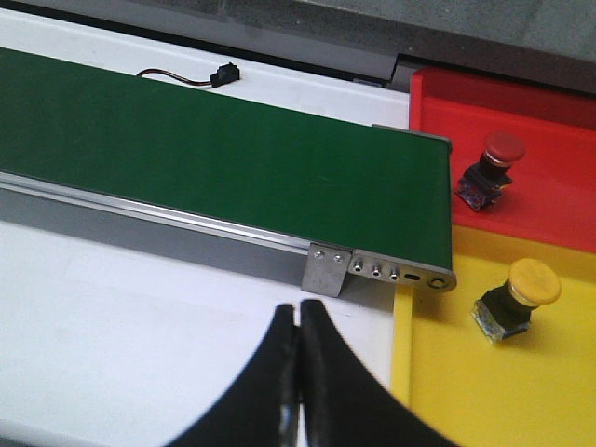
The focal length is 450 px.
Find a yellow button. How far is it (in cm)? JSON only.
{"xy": [535, 283], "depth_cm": 33.7}
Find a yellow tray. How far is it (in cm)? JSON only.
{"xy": [522, 390], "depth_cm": 35.7}
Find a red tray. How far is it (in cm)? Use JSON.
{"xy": [547, 205], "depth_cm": 48.6}
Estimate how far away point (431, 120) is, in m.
0.560
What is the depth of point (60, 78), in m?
0.436
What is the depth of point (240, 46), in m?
0.611
